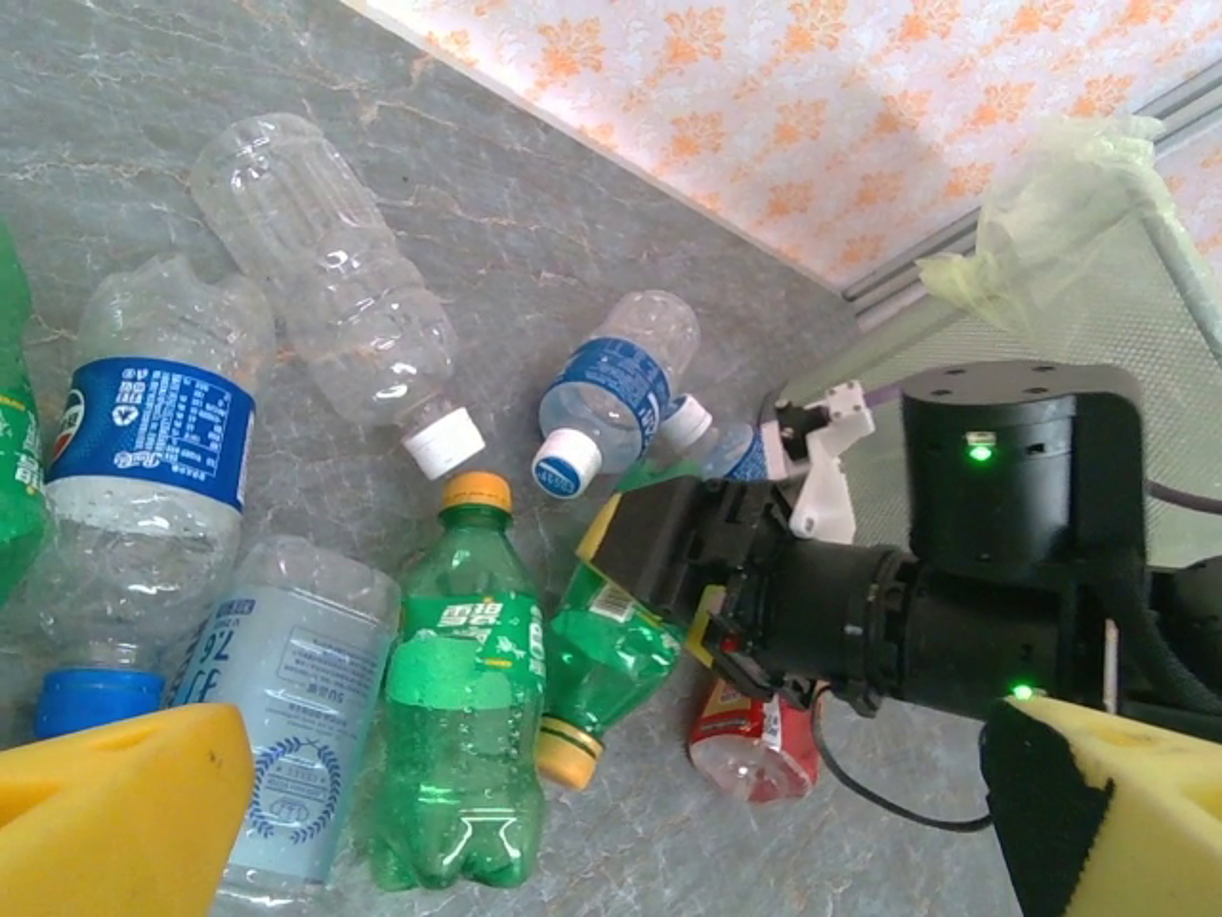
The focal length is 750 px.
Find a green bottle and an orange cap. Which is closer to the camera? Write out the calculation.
Green bottle: pixel (461, 797), depth: about 25.7 cm
Orange cap: pixel (482, 488), depth: about 32.3 cm
Comparison: 25.7 < 32.3
Closer to the camera: green bottle
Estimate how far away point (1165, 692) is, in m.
0.209
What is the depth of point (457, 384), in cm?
39.6
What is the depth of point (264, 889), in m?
0.202
